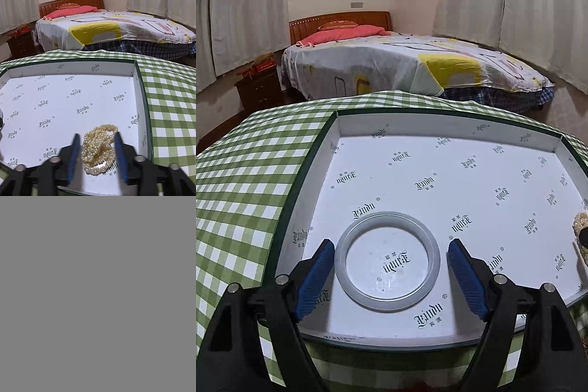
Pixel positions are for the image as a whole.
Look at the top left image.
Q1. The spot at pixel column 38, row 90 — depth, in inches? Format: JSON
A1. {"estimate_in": 8.2}

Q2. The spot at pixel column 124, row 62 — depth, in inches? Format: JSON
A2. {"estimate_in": 8.1}

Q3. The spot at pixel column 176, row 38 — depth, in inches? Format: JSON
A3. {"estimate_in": 25.1}

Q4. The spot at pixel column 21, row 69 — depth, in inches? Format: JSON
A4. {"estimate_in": 9.7}

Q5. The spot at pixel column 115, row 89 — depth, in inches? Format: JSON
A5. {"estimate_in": 7.7}

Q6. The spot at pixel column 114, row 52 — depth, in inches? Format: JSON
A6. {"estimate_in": 14.6}

